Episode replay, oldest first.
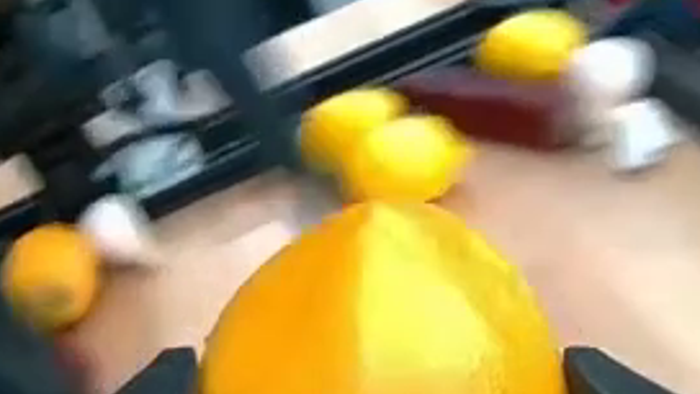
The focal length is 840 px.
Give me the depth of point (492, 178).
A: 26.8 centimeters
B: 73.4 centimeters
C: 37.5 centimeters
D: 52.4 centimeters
D
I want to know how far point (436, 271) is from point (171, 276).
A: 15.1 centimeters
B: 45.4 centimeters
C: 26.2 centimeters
B
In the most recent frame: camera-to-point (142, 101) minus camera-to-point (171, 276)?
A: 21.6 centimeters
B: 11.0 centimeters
B
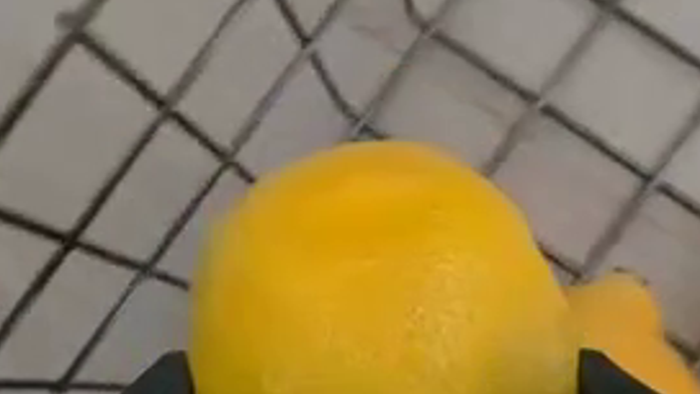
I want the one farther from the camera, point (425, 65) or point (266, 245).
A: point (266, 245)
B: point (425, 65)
B
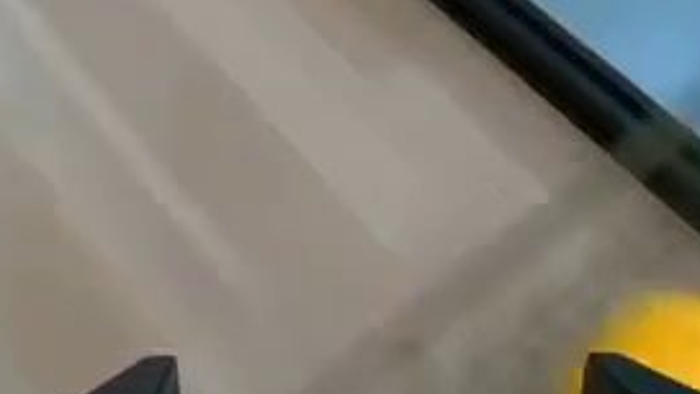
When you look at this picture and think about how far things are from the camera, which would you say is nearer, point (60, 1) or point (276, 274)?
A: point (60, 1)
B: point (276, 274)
B
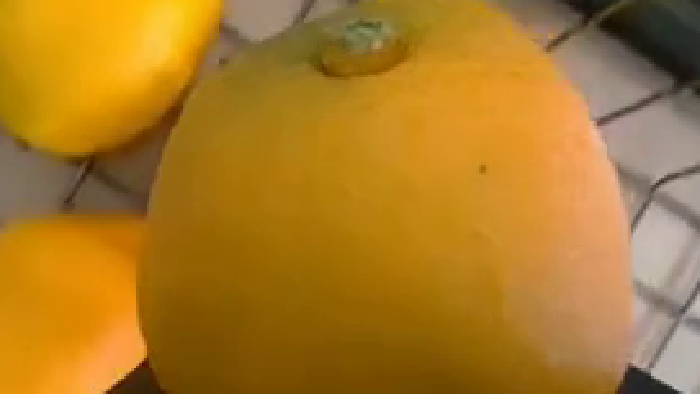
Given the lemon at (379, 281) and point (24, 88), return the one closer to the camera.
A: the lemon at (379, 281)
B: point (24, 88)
A
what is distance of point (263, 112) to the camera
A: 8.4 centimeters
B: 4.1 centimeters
A
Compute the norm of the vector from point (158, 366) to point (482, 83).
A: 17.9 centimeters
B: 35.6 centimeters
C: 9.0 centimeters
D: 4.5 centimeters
D
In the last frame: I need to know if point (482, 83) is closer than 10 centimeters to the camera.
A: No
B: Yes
B
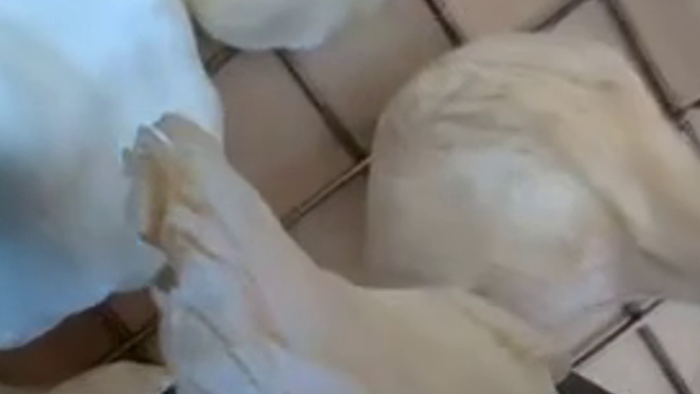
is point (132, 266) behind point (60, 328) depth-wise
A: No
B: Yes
A
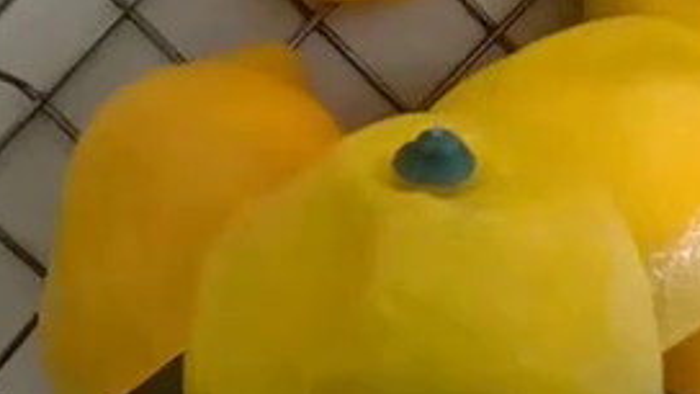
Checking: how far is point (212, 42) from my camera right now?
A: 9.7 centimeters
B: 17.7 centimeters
B
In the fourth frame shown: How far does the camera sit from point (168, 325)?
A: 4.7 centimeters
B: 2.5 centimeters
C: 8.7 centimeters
C
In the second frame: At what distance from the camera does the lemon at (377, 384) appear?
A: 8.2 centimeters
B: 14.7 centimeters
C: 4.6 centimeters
A
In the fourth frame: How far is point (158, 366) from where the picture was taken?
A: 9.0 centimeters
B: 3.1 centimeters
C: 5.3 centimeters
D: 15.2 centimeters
A
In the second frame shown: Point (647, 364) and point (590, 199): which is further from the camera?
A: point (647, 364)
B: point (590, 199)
B
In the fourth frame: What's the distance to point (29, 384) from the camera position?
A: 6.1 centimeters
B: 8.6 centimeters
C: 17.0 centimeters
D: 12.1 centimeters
C
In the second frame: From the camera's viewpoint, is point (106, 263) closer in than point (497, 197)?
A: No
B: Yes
A
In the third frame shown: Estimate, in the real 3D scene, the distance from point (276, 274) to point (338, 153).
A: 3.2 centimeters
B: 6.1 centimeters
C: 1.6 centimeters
B
